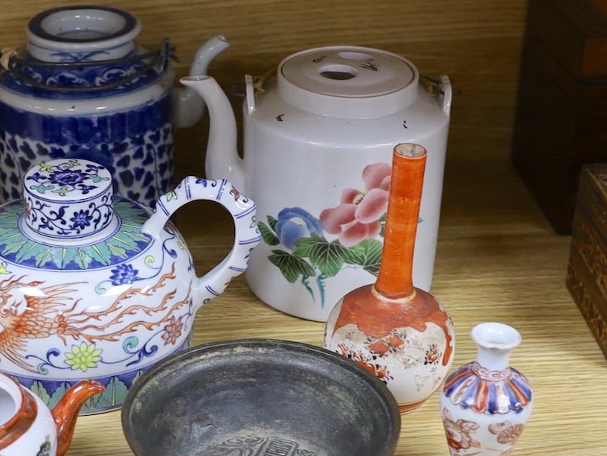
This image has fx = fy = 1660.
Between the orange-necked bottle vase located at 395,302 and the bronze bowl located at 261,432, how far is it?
about 11.2 cm
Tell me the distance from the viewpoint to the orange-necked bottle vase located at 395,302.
about 99.9 cm
